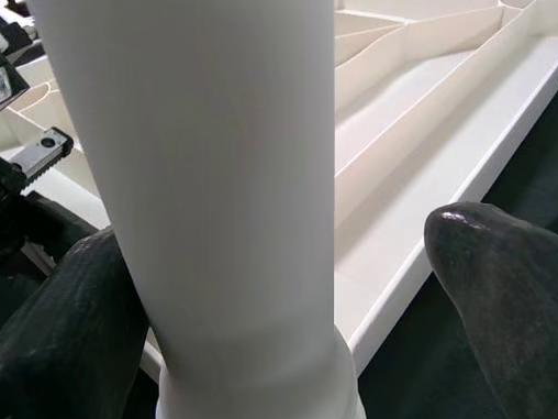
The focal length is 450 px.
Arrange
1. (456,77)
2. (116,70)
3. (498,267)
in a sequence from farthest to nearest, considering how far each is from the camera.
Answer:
(456,77) → (498,267) → (116,70)

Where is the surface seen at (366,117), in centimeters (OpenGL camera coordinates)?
(5.6, 6.0, -28.7)

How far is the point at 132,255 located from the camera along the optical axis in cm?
6.6

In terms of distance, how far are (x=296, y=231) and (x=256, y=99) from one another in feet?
0.065

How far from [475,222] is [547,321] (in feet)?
0.076

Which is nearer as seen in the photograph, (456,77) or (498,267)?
(498,267)

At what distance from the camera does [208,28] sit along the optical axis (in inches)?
1.96

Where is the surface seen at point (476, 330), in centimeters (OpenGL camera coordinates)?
(3.5, -2.2, -8.2)

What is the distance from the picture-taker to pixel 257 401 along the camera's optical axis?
7.5 centimetres

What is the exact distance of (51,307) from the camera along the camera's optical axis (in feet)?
0.200

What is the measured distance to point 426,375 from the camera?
154mm

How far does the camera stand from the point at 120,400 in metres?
0.068

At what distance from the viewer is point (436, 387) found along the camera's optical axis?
5.97 inches

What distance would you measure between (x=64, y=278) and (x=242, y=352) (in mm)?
29

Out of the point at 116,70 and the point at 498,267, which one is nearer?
the point at 116,70

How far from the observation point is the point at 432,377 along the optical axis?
15.4 centimetres

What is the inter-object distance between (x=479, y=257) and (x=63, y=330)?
6.7cm

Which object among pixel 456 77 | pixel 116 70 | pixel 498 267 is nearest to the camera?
pixel 116 70

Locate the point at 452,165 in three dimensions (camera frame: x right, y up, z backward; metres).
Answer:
(0.093, 0.024, -0.242)

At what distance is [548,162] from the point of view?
245 millimetres

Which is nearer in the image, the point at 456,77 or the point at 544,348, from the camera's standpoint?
the point at 544,348

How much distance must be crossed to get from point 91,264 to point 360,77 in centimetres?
27.7

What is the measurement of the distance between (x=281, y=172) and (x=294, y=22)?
19 millimetres
